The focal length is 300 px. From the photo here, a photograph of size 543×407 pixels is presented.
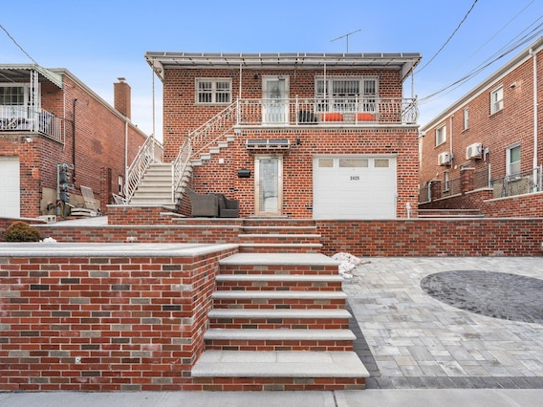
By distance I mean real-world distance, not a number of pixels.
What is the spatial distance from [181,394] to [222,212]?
5640 mm

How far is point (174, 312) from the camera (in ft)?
9.41

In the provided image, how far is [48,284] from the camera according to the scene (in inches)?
112

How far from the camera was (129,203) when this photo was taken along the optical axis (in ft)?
28.4

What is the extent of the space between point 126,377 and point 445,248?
672 cm

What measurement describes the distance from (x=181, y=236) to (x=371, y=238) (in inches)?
170

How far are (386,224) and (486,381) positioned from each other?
4.17m

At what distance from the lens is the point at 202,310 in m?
3.23

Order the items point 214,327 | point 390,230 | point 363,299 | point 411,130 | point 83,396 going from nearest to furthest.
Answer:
point 83,396 → point 214,327 → point 363,299 → point 390,230 → point 411,130

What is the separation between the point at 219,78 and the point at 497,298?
11.2 m

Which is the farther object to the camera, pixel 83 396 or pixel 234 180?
pixel 234 180

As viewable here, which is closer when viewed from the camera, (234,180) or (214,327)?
(214,327)

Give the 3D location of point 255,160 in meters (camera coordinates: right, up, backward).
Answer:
(-0.52, 1.40, -9.84)

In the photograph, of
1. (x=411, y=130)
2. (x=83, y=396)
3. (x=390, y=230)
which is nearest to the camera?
(x=83, y=396)

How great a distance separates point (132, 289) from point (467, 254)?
23.1 ft

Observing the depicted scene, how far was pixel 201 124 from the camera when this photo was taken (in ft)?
39.0

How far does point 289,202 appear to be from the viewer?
978cm

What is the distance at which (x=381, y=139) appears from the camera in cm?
968

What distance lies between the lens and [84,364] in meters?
2.85

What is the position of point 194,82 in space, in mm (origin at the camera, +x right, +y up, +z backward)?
(-3063, 4804, -11910)

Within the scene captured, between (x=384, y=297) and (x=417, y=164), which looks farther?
(x=417, y=164)

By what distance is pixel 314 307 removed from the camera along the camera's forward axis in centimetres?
364

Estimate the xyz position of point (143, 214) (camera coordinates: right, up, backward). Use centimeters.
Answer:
(-335, -29, -787)
